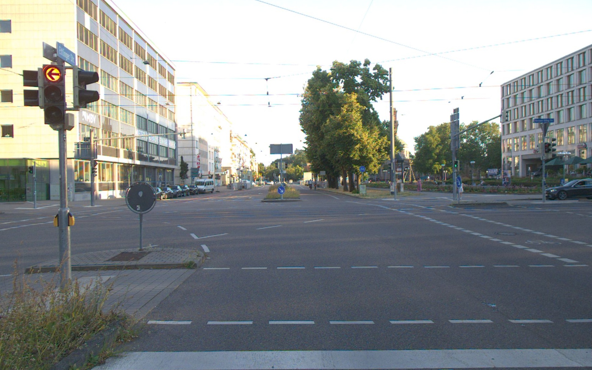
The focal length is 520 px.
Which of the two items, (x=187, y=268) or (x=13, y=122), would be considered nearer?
(x=187, y=268)

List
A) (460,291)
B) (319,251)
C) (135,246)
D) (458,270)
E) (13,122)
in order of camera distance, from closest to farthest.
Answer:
1. (460,291)
2. (458,270)
3. (319,251)
4. (135,246)
5. (13,122)

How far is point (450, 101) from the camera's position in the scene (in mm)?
28801

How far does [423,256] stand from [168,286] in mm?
5808

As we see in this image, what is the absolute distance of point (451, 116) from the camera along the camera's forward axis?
45003mm

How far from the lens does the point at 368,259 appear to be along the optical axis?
10.8 m

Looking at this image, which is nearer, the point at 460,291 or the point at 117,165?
the point at 460,291

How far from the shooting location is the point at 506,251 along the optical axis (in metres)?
12.0

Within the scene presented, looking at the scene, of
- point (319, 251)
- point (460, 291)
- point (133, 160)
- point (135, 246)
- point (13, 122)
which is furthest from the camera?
point (133, 160)

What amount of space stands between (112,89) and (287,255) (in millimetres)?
58485

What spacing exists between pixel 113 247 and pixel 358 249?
6150mm

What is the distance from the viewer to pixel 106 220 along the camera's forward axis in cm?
2353

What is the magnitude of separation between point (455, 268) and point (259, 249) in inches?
185

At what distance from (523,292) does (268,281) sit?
3.87 meters

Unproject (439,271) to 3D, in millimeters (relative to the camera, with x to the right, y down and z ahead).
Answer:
(2549, 1467, 9298)

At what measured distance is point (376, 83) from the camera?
6768 centimetres

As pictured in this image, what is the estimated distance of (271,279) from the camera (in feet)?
28.6

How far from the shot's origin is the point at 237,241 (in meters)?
14.2

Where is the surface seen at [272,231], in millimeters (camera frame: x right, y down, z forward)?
(-742, 1394, 16667)

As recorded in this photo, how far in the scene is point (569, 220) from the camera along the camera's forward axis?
62.1ft

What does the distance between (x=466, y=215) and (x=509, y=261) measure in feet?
35.8

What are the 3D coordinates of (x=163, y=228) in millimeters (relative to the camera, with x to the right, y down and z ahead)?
(-4554, 1431, 18015)
